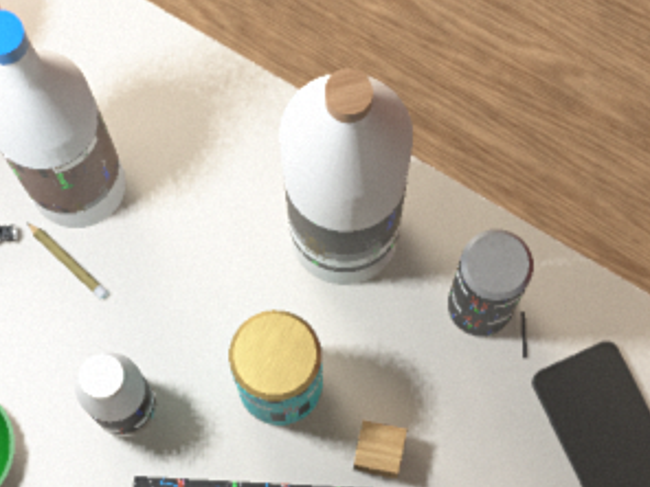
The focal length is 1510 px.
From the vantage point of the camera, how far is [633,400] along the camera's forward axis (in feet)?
3.859

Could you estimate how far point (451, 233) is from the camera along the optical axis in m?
1.222

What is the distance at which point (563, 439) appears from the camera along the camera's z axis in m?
1.168

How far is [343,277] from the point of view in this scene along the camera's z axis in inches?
46.77

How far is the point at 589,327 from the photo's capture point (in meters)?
1.201
